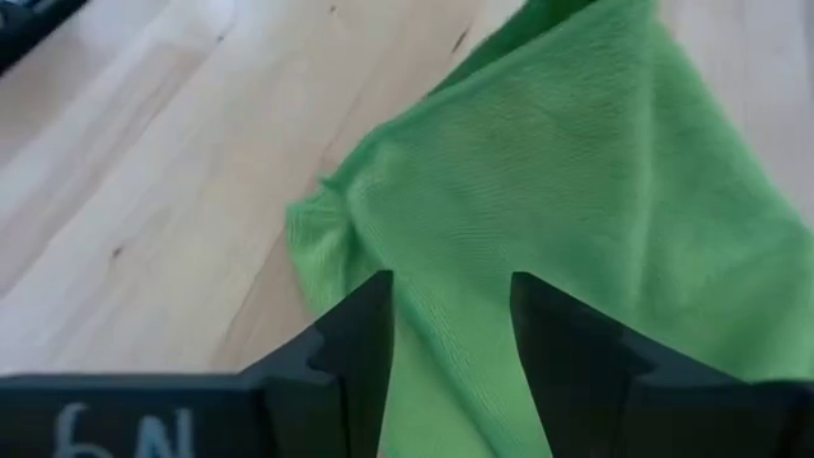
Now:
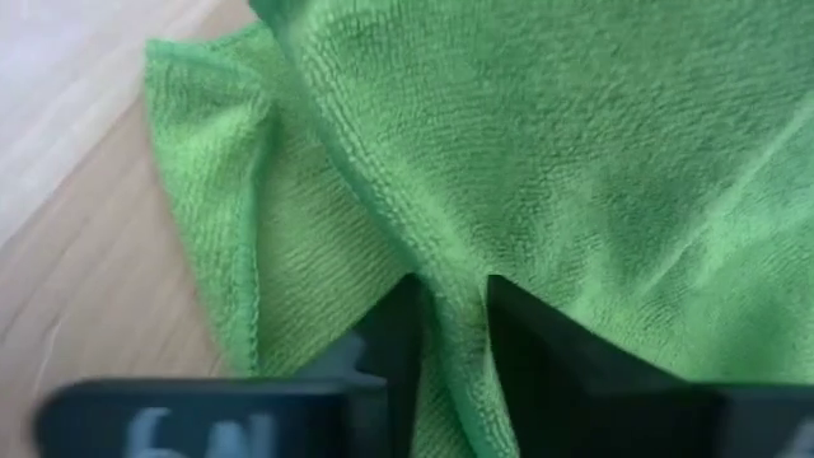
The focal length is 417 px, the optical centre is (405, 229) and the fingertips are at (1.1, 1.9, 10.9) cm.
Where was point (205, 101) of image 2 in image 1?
[314, 231]
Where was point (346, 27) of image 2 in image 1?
[370, 195]
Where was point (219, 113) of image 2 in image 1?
[322, 236]
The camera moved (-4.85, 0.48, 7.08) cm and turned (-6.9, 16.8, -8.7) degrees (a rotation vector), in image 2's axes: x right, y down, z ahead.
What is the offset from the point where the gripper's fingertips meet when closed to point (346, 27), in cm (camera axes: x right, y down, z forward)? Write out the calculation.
In image 1: (370, 195)
Lens distortion: small
With the camera's turn undone = (370, 195) rotated by (6.9, -16.8, 8.7) degrees = (249, 124)
Shift in x = 249 − 346 = -97 px
Pixels from centre = 249 − 405 = -156 px
Depth = (focal length × move right − pixels from centre × move ahead) / shift = (417 × (-4.85) − (-156) × 7.08) / (-97) = (-2022.45 − (-1104.48)) / (-97) = -917.97 / (-97) = 9.5 cm
Right of the camera = (x − centre x) × depth / focal length = (346 − 405) × 9.5 / 417 = -1.3 cm
Down from the camera = (y − centre y) × depth / focal length = (27 − 229) × 9.5 / 417 = -4.6 cm
Offset = (right, down, depth) − fingertips = (-1.3, -4.6, 9.5) − (1.1, 1.9, 10.9) = (-2.4, -6.5, -1.4) cm
Between the fingers? no
